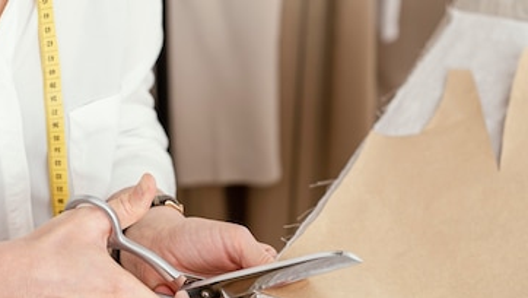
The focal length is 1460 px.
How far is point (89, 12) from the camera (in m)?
1.277
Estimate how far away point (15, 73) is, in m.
1.242
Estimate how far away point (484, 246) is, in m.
1.160
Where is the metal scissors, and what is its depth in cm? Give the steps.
Position in the image: (223, 284)
Opposite edges: (66, 208), (360, 260)
Apparent span = √((360 - 66)² + (260 - 208)²) = 299 px
Physical span ≈ 22.5 cm
Depth = focal length · physical span / apparent span = 1460 · 22.5 / 299 = 109.9 cm
